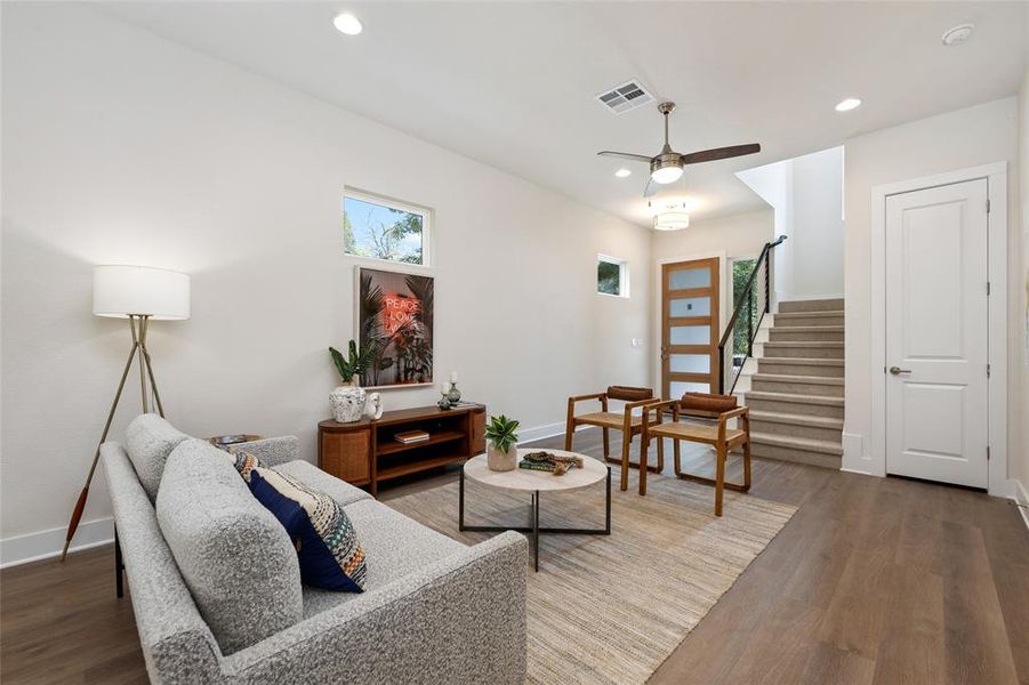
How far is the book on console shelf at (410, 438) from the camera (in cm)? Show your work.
Edges: (395, 440), (429, 434)
Real size ≈ 28.6 cm
Size in pixels = √((429 - 395)² + (440 - 434)²) = 35 px
Focal length ≈ 450 px
Distance from the camera = focal length · real size / size in pixels = 450 · 28.6 / 35 = 367.7 cm
